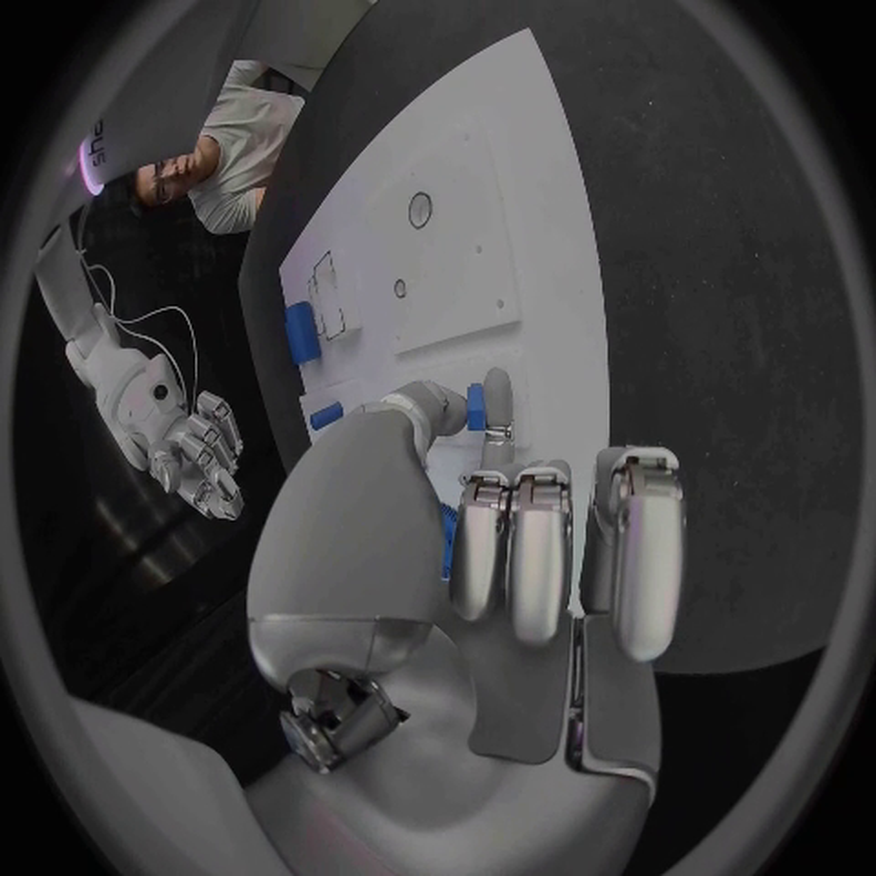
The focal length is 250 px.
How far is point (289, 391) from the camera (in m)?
0.39
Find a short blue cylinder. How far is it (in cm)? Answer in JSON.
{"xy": [302, 338], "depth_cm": 25.1}
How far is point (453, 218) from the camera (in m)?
0.13
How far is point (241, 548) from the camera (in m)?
0.89
